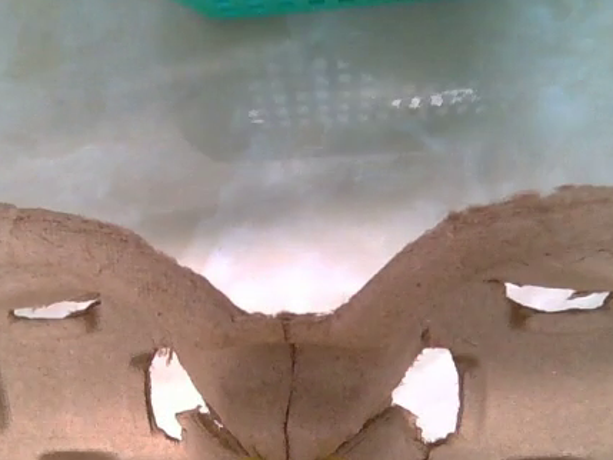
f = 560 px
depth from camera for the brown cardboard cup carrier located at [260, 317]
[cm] 8.1 centimetres.
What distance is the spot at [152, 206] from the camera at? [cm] 22.5 centimetres.
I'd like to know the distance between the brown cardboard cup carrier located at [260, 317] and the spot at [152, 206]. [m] 0.156 metres.
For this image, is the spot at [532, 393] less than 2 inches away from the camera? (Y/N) N.
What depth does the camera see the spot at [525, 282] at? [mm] 82 millimetres.
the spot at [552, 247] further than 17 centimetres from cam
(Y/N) N.
